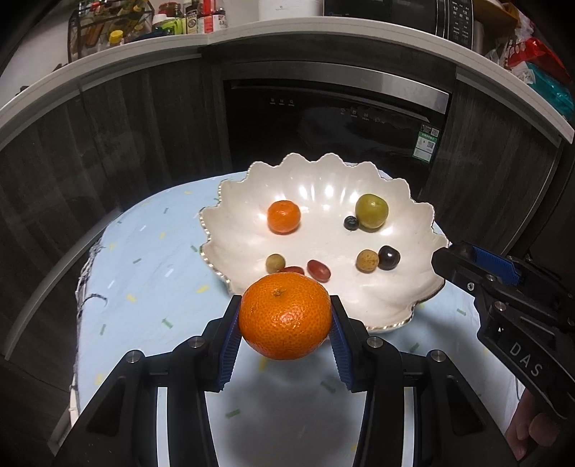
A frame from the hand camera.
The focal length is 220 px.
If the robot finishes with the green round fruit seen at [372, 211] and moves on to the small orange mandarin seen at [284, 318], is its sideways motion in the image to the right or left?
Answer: left
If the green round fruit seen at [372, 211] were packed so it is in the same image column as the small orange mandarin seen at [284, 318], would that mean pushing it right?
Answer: no
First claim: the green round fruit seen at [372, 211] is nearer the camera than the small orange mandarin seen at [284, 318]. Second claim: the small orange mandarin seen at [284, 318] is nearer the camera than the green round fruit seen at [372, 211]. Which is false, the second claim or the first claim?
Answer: the first claim
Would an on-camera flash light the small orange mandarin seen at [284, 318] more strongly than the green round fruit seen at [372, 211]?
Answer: yes
